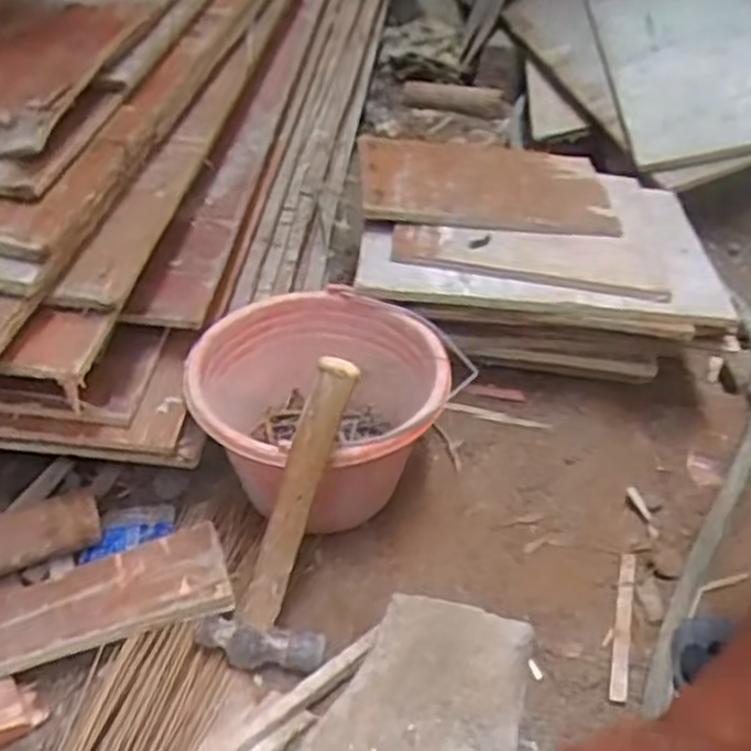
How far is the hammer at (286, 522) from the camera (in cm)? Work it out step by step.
Edge pixels: (359, 370), (227, 658)
Physical size parallel to the image plane ≈ 26.8 cm
Size in pixels = √((359 - 227)² + (658 - 370)²) = 317 px
Focal length ≈ 800 px
Distance from the camera = focal length · physical size / size in pixels = 800 · 26.8 / 317 = 67.6 cm
